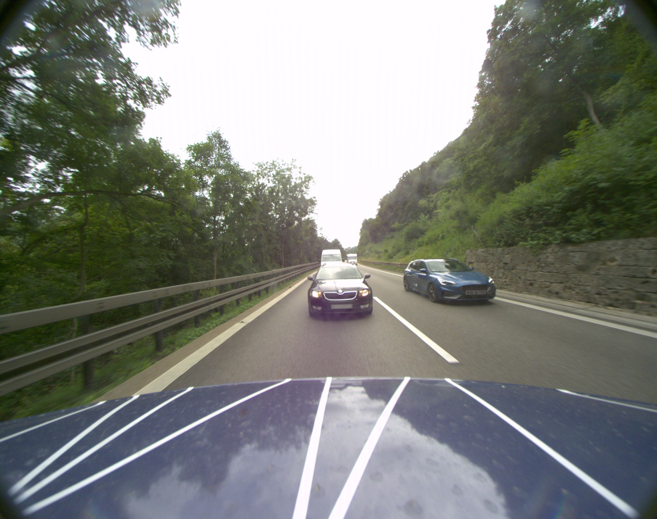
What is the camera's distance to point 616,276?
5616 millimetres

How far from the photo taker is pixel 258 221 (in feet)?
82.6

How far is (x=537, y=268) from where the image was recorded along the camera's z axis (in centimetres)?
781

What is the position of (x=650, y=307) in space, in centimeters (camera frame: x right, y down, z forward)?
(681, 96, 490)

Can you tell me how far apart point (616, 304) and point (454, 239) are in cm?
1418

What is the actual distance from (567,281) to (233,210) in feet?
70.2

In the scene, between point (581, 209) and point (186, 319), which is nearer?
point (186, 319)

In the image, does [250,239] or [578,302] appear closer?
[578,302]

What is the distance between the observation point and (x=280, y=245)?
116ft

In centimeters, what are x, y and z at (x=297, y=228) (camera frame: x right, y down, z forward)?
(-608, -627, 4338)

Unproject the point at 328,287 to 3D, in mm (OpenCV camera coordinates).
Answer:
(-46, 796, 7312)

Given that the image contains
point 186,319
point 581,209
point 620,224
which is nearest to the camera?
point 186,319

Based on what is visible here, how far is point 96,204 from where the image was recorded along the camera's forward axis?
10064 mm

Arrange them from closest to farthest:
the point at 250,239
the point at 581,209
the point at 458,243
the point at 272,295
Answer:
the point at 581,209 → the point at 272,295 → the point at 458,243 → the point at 250,239

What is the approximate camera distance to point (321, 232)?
79927 mm

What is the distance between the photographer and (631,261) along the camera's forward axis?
17.7ft

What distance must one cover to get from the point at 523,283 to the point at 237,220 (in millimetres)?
20197

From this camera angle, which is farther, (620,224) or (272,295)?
(272,295)

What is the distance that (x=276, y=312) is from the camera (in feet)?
25.6

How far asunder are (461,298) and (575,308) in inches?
116

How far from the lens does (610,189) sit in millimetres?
5783

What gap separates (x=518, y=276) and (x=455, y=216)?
41.3 feet

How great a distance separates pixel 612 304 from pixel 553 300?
1432 mm
